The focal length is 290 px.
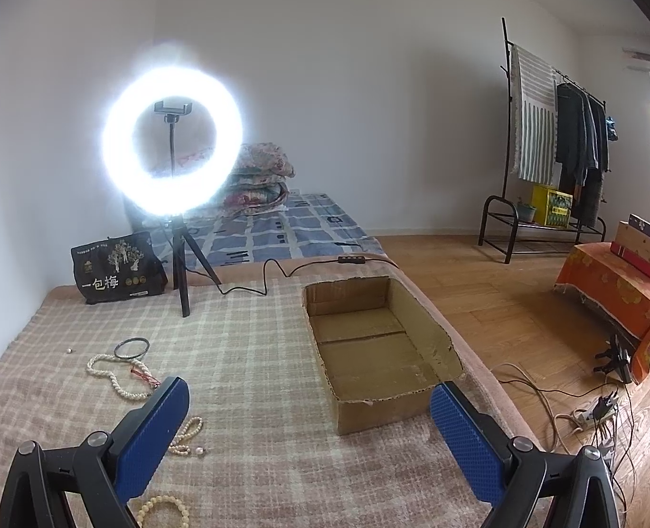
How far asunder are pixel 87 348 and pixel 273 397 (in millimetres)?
387

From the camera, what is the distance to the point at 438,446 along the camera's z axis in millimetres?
272

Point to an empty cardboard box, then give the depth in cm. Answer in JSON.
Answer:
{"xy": [376, 338], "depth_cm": 45.3}

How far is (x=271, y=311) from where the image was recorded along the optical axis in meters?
0.54

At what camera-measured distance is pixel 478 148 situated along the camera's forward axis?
1.84 metres

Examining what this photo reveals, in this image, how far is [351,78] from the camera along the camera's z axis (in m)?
1.53

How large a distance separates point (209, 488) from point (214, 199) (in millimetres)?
1192

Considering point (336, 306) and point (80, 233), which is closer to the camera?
point (336, 306)

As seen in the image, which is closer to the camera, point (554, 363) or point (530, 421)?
point (530, 421)

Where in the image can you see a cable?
(265, 277)

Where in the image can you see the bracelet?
[164,516]

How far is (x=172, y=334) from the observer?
0.46m

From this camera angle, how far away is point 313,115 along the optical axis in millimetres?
1594

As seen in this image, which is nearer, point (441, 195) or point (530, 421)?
point (530, 421)

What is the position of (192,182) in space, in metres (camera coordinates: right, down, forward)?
(-0.242, -0.157, 0.487)

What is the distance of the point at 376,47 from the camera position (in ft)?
4.82

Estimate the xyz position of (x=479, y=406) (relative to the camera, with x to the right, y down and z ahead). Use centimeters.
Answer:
(20.8, 18.1, 31.4)

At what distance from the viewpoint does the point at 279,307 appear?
550mm

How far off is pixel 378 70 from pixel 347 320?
171.0 centimetres

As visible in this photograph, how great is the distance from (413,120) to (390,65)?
40.0 centimetres

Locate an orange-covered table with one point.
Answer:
(623, 287)
